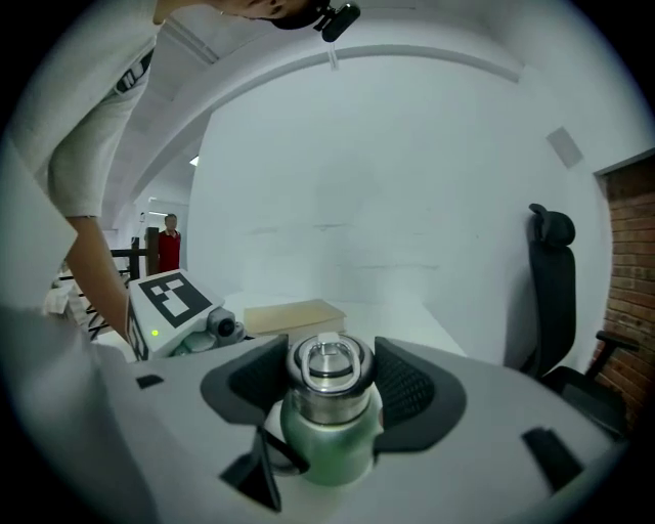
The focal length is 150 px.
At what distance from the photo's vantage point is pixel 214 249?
78.5cm

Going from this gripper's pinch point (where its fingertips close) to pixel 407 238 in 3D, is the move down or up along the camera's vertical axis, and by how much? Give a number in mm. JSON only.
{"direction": "up", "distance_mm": 132}

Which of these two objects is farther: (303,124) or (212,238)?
(212,238)

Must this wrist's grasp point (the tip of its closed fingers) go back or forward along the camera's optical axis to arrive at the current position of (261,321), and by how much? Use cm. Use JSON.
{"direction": "forward", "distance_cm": 20.9}

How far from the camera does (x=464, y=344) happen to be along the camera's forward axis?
1.530 feet

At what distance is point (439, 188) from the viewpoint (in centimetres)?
47.6

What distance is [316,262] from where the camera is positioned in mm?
614

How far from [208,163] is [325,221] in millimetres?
1006

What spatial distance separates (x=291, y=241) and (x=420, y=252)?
19.97 inches

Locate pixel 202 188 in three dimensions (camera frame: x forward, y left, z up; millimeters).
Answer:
(821, 870, 491)

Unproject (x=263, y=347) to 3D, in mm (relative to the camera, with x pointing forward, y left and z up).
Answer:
(75, 37, -48)

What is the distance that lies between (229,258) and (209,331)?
766mm

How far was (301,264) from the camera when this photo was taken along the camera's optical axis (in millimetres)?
632

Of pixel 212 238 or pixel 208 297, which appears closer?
pixel 208 297

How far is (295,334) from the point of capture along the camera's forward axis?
30.0 cm

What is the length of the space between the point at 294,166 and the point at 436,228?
642mm

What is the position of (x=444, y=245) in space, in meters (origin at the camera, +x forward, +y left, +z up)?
(0.484, -0.414, 0.057)

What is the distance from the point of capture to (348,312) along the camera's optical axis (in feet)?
1.58

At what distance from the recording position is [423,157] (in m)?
0.48

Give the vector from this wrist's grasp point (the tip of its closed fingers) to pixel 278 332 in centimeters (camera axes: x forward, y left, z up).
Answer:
(18.1, 9.6, -9.0)

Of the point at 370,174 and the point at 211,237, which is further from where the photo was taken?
the point at 211,237

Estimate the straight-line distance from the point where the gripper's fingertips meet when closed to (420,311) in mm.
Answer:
478

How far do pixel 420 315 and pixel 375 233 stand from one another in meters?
0.32

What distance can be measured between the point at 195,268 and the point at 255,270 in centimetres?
56.7

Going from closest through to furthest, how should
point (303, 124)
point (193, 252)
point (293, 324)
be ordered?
point (293, 324), point (303, 124), point (193, 252)

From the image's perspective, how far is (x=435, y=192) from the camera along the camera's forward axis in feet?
1.58

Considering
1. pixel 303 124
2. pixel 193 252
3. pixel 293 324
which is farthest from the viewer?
pixel 193 252
